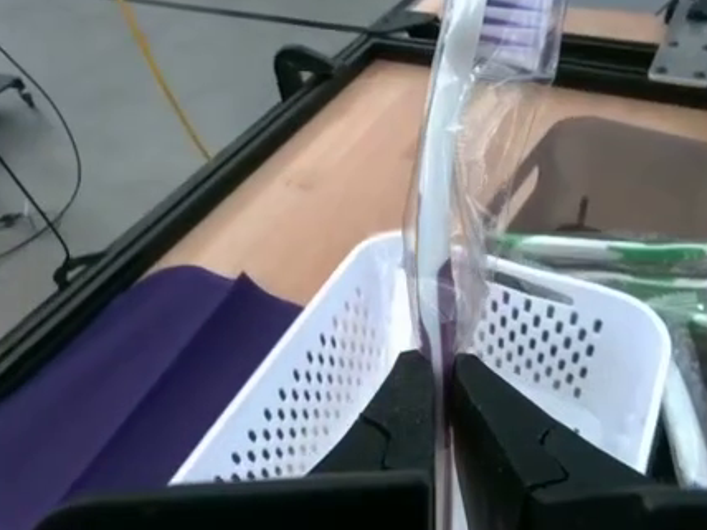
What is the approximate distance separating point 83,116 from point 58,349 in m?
2.422

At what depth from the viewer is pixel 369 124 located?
50.4cm

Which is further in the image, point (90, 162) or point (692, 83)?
point (90, 162)

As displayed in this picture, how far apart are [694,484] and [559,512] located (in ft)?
0.636

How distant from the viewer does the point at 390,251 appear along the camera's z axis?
0.268 m

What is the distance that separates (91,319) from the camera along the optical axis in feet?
1.238

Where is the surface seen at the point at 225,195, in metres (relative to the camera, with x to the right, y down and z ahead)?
(-0.106, -0.058, 0.457)

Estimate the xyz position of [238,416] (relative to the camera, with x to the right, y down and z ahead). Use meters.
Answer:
(-0.046, 0.061, 0.216)

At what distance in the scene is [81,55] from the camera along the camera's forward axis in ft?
9.624

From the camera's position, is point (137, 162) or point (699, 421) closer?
point (699, 421)

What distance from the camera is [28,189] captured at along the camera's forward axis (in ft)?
6.920

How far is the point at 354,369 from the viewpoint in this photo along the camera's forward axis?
0.927ft

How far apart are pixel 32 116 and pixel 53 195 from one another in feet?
2.356

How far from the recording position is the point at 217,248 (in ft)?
1.365

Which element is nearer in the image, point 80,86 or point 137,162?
point 137,162

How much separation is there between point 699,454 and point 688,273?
124 millimetres

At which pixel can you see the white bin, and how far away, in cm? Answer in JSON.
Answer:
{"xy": [354, 365], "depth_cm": 28.2}

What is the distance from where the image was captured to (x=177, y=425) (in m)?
0.306
